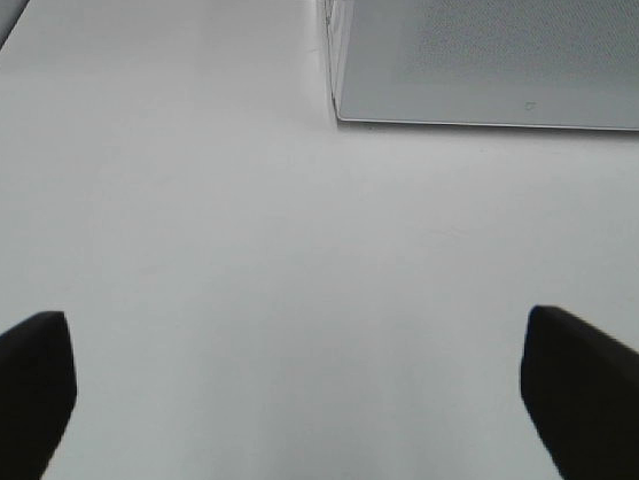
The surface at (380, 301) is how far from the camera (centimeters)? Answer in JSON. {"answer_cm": 42.0}
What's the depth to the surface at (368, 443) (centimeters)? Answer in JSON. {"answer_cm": 35.6}
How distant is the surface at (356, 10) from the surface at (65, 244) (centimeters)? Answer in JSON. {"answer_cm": 28.3}
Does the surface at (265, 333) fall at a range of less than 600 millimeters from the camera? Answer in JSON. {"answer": true}
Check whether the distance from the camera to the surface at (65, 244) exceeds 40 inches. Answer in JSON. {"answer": false}
